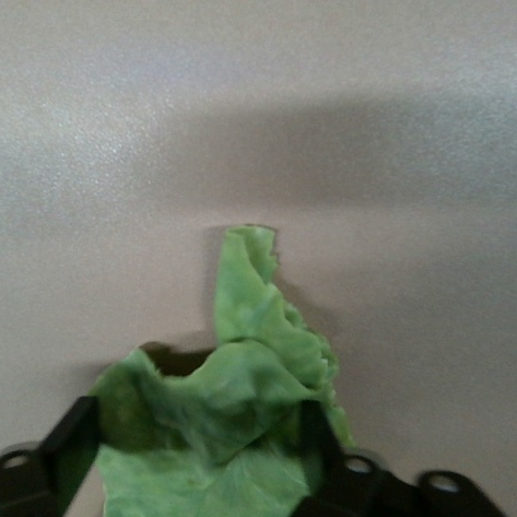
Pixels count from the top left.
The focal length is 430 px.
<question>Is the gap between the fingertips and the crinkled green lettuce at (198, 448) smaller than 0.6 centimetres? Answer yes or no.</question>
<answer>No.</answer>
